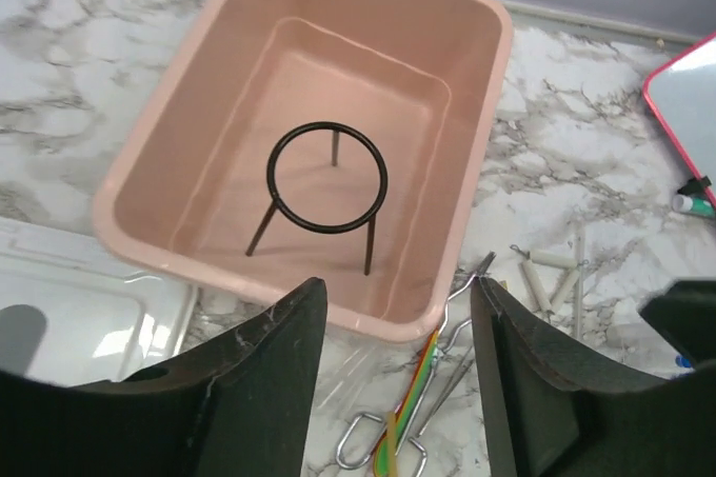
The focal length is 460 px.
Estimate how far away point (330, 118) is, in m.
0.46
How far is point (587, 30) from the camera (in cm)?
60.8
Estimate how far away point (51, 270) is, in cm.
34.6
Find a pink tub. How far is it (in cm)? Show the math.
Pixel: (476, 162)
Edge pixels: (160, 83), (478, 176)
Span in pixels = √((478 - 160)² + (176 - 83)²) = 331 px
True span ≈ 21.3 cm
Depth = focal length · true span / span in pixels = 460 · 21.3 / 331 = 29.6 cm
